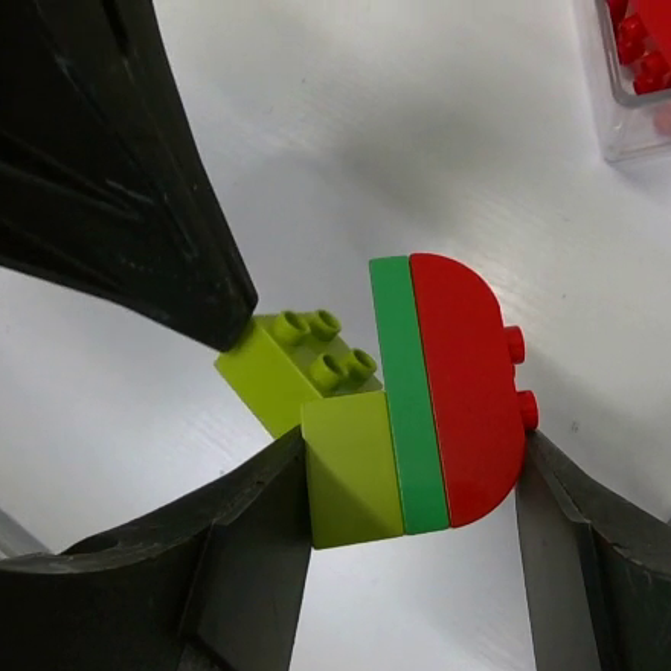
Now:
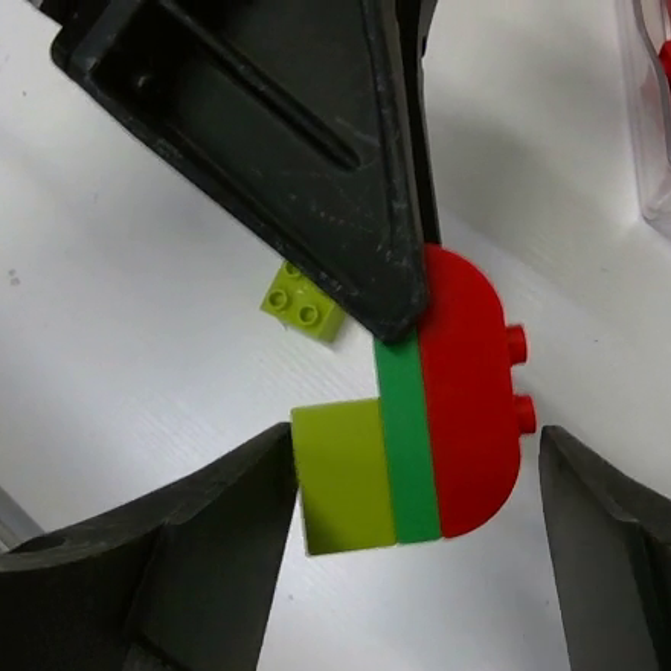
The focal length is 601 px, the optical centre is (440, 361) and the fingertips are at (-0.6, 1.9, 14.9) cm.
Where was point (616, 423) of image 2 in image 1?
[594, 380]
